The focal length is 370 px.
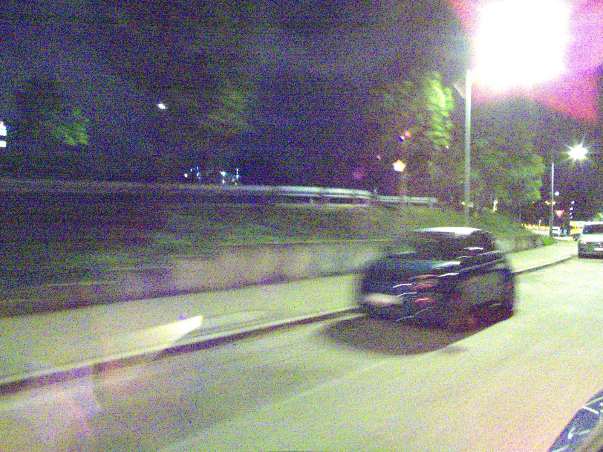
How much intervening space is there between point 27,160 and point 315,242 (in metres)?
14.8

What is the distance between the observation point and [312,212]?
12.3m

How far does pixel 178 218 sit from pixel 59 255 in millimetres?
2864

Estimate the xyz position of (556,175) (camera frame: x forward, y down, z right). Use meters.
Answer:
(37.21, -4.79, 25.04)

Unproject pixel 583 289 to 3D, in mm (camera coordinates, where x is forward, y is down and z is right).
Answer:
(9332, 1492, 6910)

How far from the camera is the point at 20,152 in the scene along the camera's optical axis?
16575 millimetres

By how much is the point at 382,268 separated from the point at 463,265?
1.24 m

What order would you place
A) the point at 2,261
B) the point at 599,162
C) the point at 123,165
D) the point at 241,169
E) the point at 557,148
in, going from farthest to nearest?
the point at 241,169 > the point at 599,162 > the point at 557,148 > the point at 123,165 > the point at 2,261

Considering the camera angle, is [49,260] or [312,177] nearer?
[49,260]

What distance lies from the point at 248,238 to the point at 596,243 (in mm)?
19484

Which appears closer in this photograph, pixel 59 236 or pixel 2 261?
pixel 2 261

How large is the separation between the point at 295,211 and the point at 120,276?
249 inches

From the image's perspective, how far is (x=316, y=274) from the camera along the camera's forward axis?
9.68 meters

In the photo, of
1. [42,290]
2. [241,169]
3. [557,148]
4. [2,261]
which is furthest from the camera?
[241,169]

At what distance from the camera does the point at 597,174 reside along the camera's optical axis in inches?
2433

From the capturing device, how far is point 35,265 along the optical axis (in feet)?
20.7

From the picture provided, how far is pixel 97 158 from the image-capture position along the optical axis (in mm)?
17625

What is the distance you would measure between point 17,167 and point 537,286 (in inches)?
711

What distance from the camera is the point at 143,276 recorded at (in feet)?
22.0

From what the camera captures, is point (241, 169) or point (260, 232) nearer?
point (260, 232)

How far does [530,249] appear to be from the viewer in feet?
72.0

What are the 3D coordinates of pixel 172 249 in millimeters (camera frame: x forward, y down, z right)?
(7624, 475, -2645)

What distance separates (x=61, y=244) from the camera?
720 centimetres
